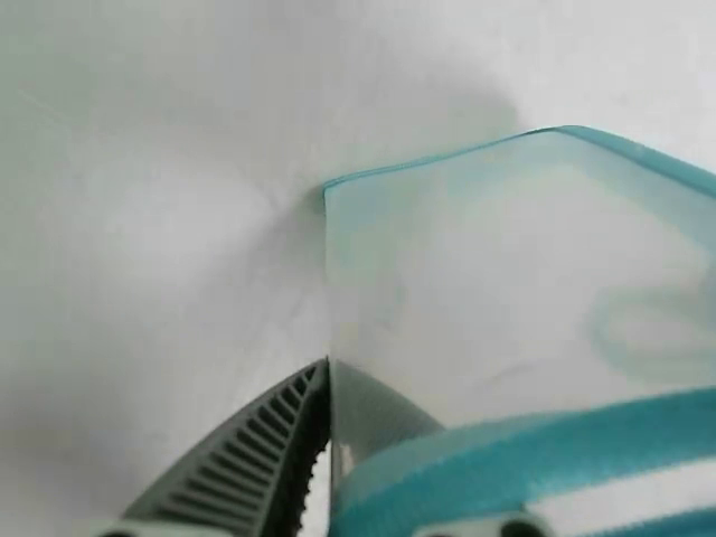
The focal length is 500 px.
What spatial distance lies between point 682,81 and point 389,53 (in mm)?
162

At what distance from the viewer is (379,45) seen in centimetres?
27.0

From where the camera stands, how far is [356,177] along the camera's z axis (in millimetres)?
271

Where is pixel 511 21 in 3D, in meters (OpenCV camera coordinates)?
(0.082, -0.133, 0.273)

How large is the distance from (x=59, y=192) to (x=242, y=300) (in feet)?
0.358

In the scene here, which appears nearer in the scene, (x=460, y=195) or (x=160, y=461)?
(x=460, y=195)

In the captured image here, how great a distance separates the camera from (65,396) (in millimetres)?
266

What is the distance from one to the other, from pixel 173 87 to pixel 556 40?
206 mm

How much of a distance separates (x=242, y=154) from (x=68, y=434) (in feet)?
0.568

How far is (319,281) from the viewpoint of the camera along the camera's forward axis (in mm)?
270

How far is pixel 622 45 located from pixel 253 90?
20.1 centimetres

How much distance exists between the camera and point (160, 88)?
266mm

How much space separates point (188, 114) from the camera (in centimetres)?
26.6

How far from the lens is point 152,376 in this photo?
0.878 feet

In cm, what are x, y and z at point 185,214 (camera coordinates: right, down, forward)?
(-9.2, -2.9, 26.7)

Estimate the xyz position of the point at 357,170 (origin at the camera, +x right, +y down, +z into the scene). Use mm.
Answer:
(-1, -53, 271)

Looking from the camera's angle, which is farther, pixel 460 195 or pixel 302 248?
pixel 302 248

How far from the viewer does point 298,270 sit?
27.0 centimetres

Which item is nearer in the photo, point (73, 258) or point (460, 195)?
point (460, 195)

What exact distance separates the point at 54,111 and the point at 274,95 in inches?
4.50

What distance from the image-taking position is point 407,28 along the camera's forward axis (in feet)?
0.889
